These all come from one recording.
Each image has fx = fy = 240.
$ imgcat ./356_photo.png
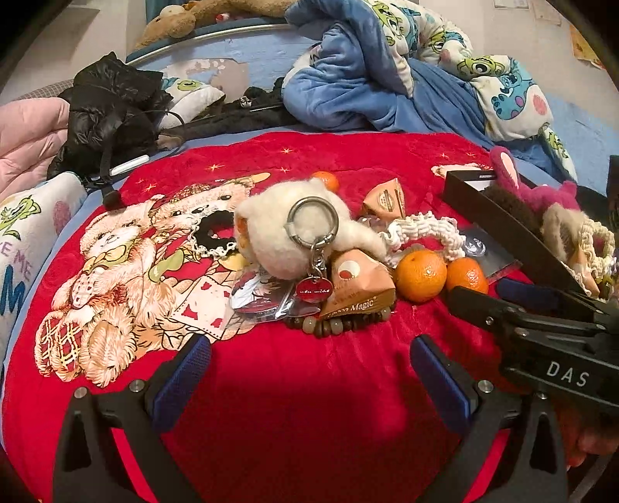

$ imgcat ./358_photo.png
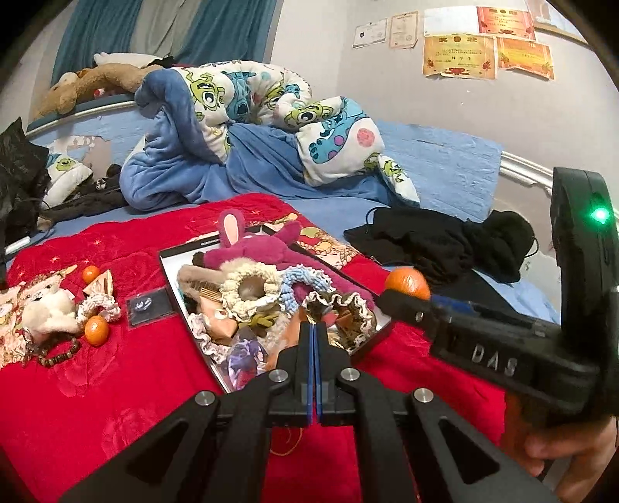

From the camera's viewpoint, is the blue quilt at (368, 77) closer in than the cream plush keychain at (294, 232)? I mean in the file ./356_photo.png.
no
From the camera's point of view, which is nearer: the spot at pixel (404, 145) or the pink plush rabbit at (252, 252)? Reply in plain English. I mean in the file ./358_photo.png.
Between the spot at pixel (404, 145) and the pink plush rabbit at (252, 252), the one closer to the camera is the pink plush rabbit at (252, 252).
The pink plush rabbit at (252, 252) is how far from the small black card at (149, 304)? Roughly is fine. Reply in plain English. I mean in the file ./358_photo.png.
Taking depth into account, the small black card at (149, 304) and the pink plush rabbit at (252, 252) are 167 mm apart.
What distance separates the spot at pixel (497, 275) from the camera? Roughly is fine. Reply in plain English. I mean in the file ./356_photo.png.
Looking through the camera, the spot at pixel (497, 275) is about 165 mm away.
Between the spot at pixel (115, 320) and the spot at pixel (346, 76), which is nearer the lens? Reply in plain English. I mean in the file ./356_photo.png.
Checking the spot at pixel (346, 76) against the spot at pixel (115, 320), the one with less depth is the spot at pixel (115, 320).
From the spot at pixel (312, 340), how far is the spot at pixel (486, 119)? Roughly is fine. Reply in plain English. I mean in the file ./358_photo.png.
The real-world distance between the spot at pixel (312, 340) and the spot at pixel (486, 119) is approximately 1008 mm.
